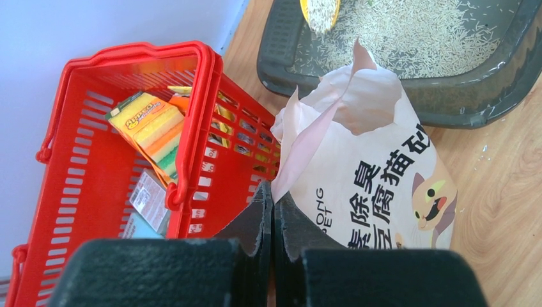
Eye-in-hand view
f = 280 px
Operator: How far does pixel (344, 155) lie from the point of view of this shot? Round it.
Robot: About 19 cm.
Operator: Estimate the distance from the camera to pixel (42, 66). Round it.
Robot: About 41 cm.
Operator: Need depth of pixel (362, 75) from the camera. Round it.
Robot: About 20 cm.
Operator: dist pixel (362, 75) to pixel (248, 166)? Round it.
Robot: About 20 cm.
Operator: depth from camera for pixel (248, 166)
Round it.
Robot: About 36 cm.
